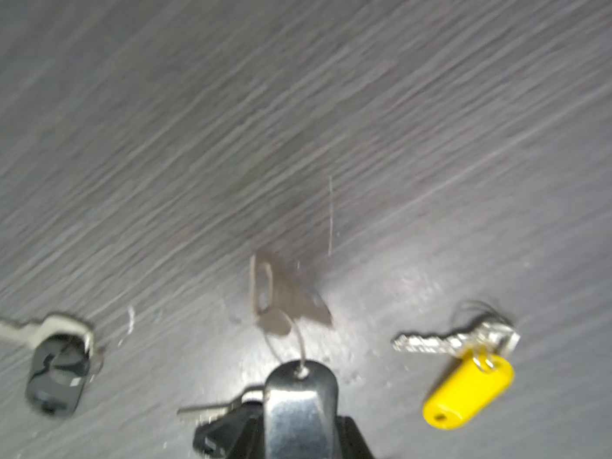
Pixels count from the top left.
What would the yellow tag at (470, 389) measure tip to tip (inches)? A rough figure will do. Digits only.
2

